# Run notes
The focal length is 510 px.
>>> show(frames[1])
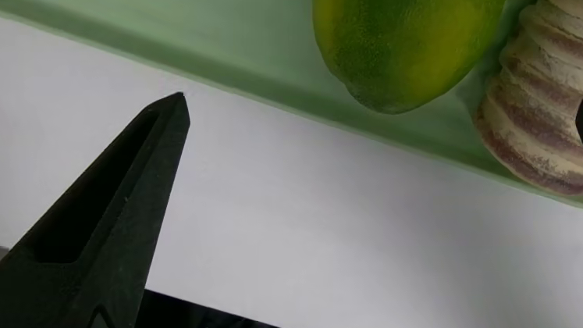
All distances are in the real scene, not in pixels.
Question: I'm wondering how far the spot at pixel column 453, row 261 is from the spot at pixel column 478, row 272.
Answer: 15 mm.

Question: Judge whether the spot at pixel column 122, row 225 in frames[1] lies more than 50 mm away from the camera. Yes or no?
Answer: Yes.

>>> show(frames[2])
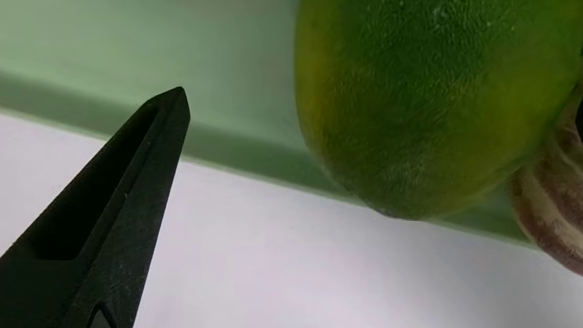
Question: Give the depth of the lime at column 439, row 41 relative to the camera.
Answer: 88 mm.

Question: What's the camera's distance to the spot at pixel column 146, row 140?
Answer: 101 mm.

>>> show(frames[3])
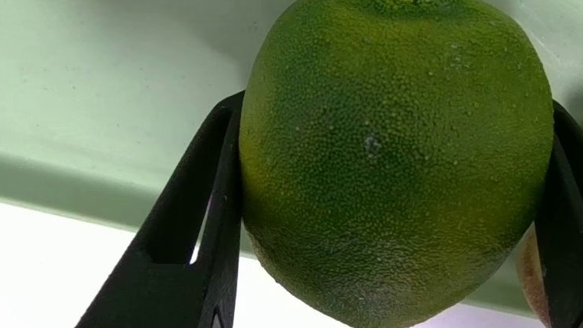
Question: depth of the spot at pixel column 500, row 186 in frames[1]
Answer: 238 mm.

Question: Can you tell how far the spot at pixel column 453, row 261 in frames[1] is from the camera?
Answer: 264 mm.

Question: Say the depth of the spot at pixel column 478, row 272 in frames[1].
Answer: 265 mm.

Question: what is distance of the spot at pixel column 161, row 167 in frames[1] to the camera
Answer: 106 mm.

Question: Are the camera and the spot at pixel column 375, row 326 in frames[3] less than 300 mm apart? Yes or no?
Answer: Yes.

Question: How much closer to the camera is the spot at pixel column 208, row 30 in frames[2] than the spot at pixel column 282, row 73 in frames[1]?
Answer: 68 mm.

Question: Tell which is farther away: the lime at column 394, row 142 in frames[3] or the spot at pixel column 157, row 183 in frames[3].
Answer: The spot at pixel column 157, row 183 in frames[3].

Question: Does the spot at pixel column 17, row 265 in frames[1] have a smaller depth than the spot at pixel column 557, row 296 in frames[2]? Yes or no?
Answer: Yes.

